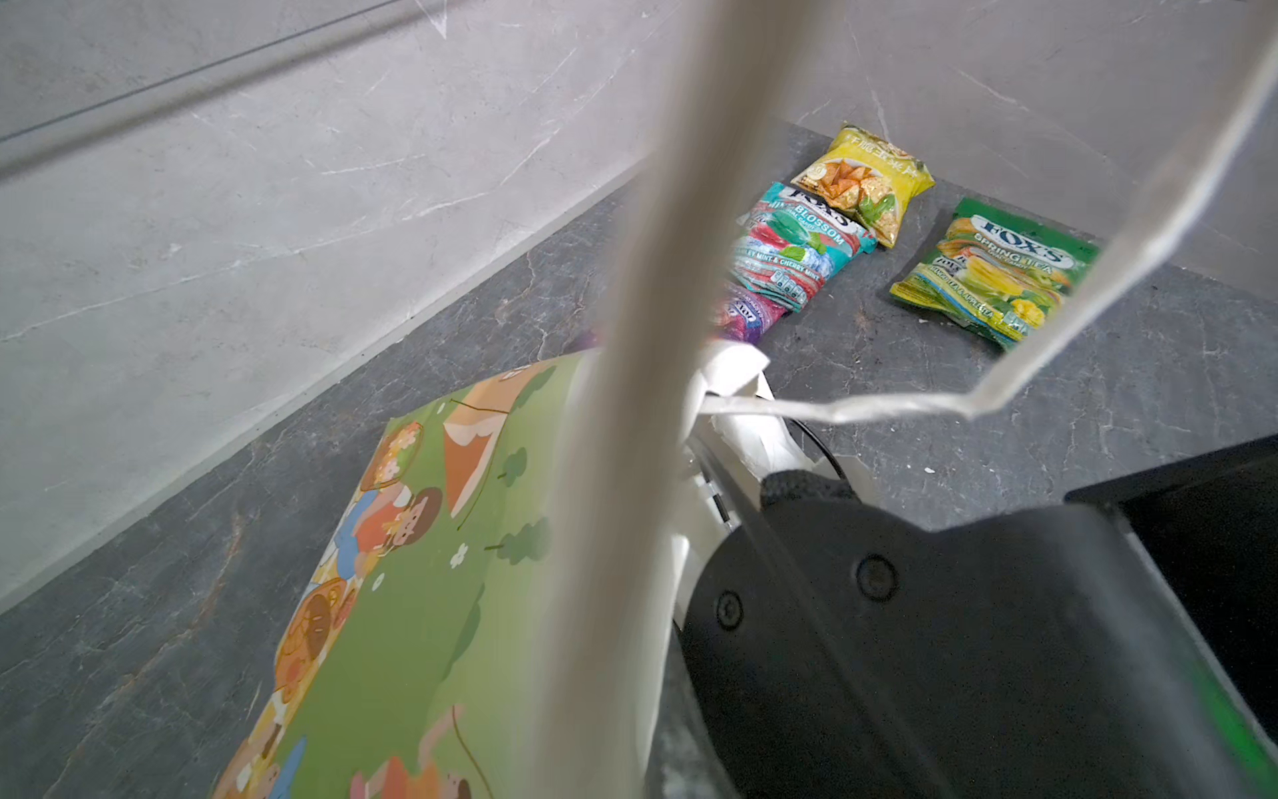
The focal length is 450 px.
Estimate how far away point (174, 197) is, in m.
0.31
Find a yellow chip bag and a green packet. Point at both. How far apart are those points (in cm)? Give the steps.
Yellow chip bag: at (867, 176), depth ≈ 48.9 cm
Green packet: at (1005, 267), depth ≈ 43.1 cm
Difference in the image plane ≈ 14.9 cm
Depth difference = 48.9 − 43.1 = 5.8 cm
Straight-line distance = √(difference in the image plane² + depth difference²) = √(14.9² + 5.8²) = 16.0 cm
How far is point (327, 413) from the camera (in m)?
0.40
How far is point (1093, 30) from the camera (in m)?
0.45
